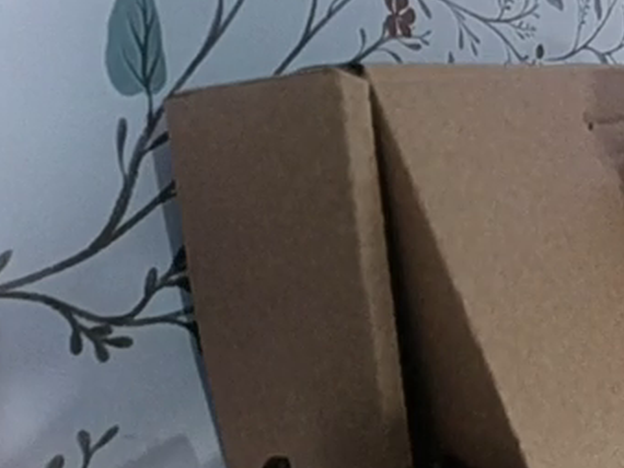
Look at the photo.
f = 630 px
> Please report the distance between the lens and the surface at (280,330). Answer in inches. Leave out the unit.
4.1
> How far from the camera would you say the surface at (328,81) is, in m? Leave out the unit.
0.084
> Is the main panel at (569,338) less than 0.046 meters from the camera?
no
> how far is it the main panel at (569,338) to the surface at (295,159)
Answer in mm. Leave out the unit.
51
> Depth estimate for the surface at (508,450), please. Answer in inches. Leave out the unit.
3.1
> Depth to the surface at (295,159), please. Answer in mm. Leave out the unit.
92
